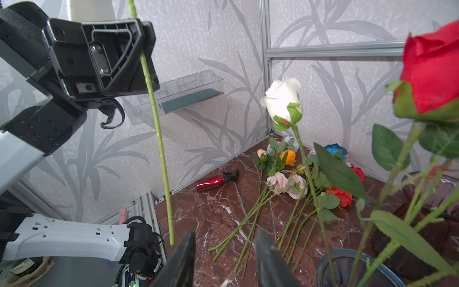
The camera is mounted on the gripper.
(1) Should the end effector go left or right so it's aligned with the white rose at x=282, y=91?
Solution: right
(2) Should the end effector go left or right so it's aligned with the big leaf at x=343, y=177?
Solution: right
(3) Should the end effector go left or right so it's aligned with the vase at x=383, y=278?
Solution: right
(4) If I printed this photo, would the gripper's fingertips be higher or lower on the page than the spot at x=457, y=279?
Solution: higher
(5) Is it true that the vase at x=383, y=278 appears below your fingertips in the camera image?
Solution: yes
